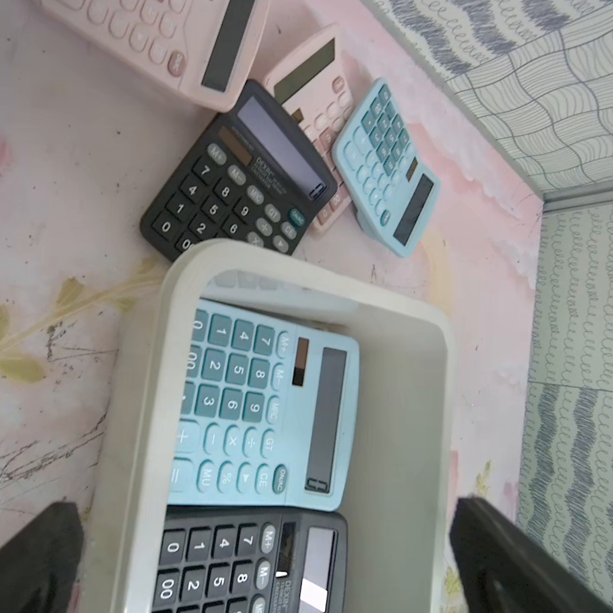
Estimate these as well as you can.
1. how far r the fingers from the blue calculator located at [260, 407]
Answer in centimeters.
Measured at the fingertips, my distance to the blue calculator located at [260, 407] is 18 cm.
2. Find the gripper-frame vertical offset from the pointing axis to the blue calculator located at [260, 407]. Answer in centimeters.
For the arm to point straight at the blue calculator located at [260, 407], its up/down shift in gripper coordinates is 10 cm down.
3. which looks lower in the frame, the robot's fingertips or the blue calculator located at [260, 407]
The robot's fingertips are lower in the frame.
